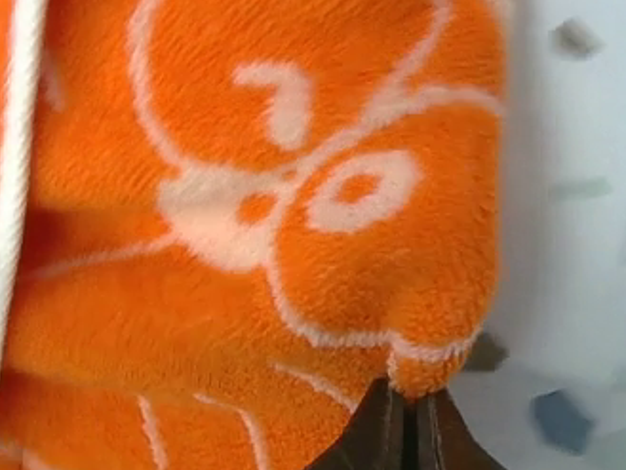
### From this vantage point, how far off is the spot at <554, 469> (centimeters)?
About 15.0 cm.

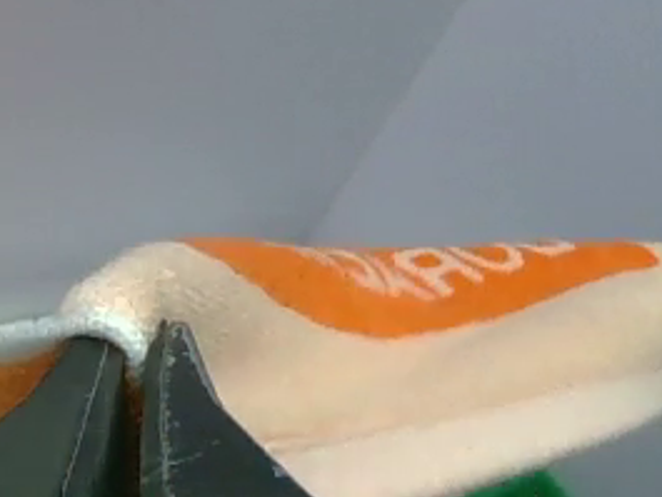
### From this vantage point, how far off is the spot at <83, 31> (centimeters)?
About 69.8 cm.

